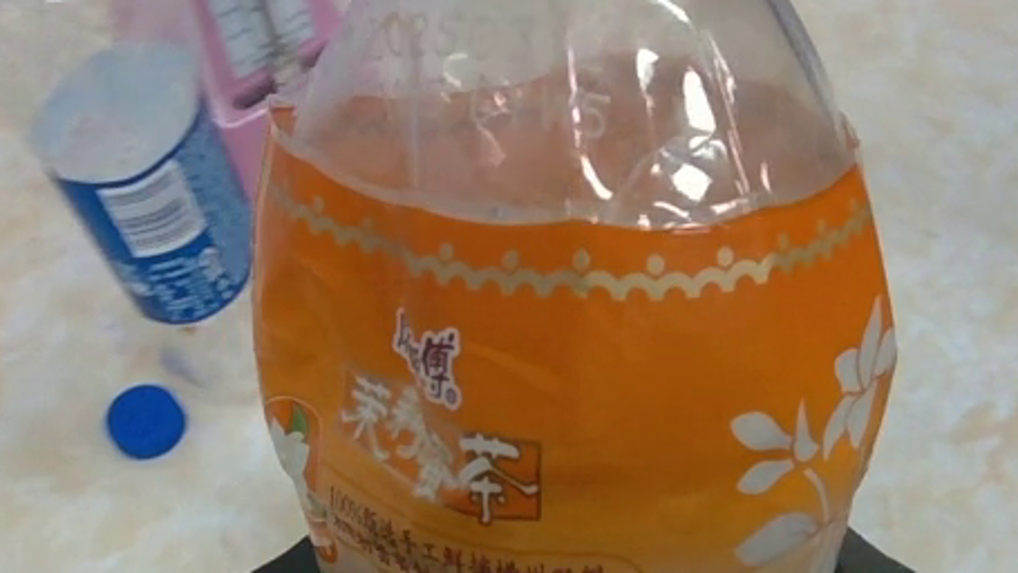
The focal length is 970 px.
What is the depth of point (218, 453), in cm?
39.9
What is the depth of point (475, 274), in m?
0.071
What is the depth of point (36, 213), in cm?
46.6
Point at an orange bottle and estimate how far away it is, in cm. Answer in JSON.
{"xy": [576, 336], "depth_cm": 7.0}
